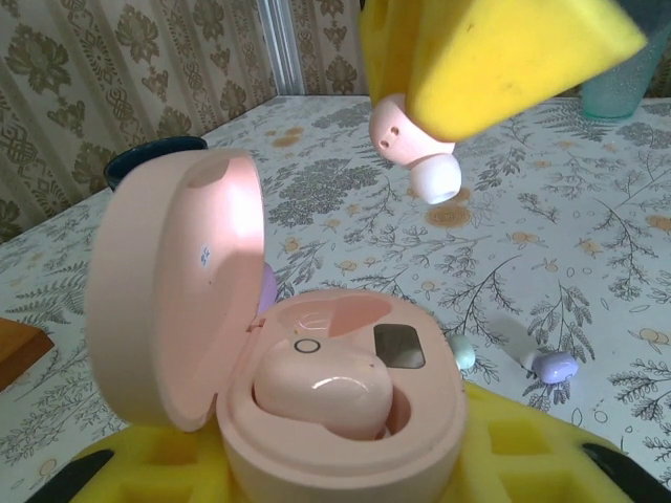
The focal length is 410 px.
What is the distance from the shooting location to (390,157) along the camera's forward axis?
94 millimetres

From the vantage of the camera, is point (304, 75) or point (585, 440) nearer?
point (585, 440)

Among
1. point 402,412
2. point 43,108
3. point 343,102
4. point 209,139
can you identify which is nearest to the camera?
point 402,412

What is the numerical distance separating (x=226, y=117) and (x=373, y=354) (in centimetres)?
74.1

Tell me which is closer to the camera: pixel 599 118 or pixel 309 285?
pixel 309 285

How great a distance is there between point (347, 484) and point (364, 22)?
0.11 metres

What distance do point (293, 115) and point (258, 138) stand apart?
0.330 feet

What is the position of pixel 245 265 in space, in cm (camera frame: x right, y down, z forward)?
(-2.1, 0.3, 9.3)

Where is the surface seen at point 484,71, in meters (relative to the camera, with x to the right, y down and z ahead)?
(0.027, -0.034, 0.076)

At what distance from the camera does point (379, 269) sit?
32.0cm

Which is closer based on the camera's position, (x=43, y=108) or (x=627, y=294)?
(x=627, y=294)

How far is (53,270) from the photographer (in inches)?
15.35

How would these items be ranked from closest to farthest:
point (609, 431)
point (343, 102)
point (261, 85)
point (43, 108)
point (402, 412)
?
1. point (402, 412)
2. point (609, 431)
3. point (43, 108)
4. point (343, 102)
5. point (261, 85)

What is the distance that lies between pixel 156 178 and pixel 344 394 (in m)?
0.04

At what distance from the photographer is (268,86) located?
2.645ft

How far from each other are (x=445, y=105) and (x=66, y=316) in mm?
356

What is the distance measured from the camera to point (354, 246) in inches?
13.78

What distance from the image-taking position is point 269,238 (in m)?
0.38

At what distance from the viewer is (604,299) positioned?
10.29 inches

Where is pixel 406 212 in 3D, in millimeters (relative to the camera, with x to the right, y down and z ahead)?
(63, -37, 383)

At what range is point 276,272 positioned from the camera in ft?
1.10

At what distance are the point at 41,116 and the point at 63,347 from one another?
329 millimetres

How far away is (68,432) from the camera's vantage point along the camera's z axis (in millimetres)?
239
